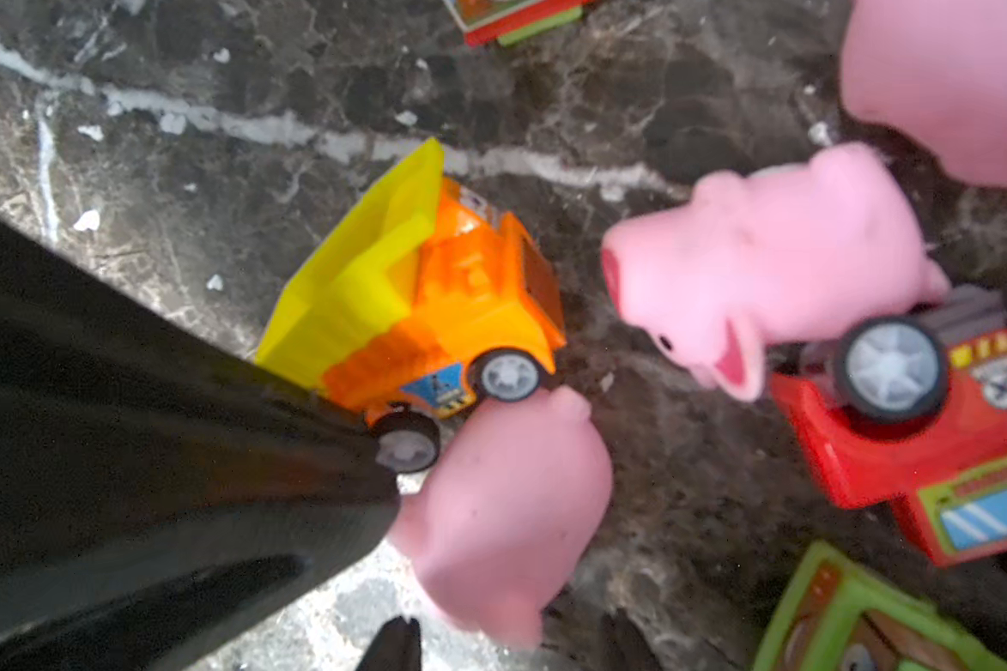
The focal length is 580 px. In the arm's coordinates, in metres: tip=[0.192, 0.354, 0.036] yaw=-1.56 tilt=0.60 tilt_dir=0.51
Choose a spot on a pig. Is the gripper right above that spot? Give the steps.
Pig: at (500, 506)
Spot straight below the gripper: (502, 637)
Gap right in the image ≈ 0.000 m
Gap up in the image ≈ 0.020 m
Image right, in the arm's axes = (cos(yaw), sin(yaw)) = (cos(-1.56), sin(-1.56)) = (0.011, -1.000)
Image up, in the arm's axes = (-sin(yaw), cos(yaw)) = (1.000, 0.011)
Move = gap right × image right + gap up × image up = 0.000 × (0.011, -1.000) + 0.020 × (1.000, 0.011) = (0.020, 0.000) m
Target = tip + move = (0.192, 0.354) + (0.020, 0.000) = (0.212, 0.354) m
Distance to move = √(0.020² + 0.000²) = 0.02000 m
Lined up (within 0.02 m)? 0.02000 ≥ 0.02, so no
